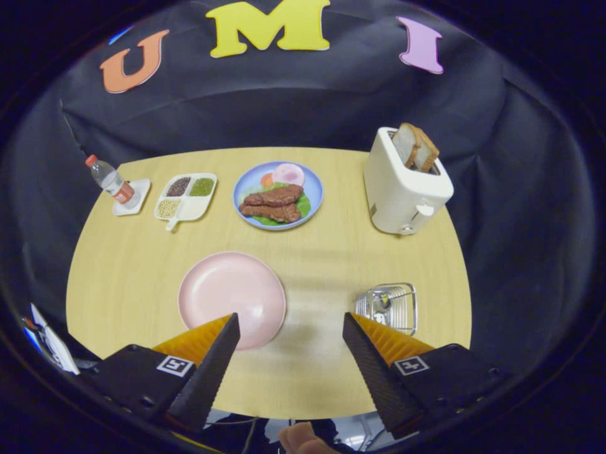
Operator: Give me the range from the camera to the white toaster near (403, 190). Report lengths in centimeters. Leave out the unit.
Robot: 31.8
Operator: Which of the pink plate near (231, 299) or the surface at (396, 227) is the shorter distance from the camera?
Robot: pink plate near (231, 299)
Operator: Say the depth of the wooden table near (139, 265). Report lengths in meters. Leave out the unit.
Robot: 0.355
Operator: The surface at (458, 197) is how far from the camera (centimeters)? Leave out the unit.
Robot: 73.5
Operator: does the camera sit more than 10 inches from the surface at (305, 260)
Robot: Yes
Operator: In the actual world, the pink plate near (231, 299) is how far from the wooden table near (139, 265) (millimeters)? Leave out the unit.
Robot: 261
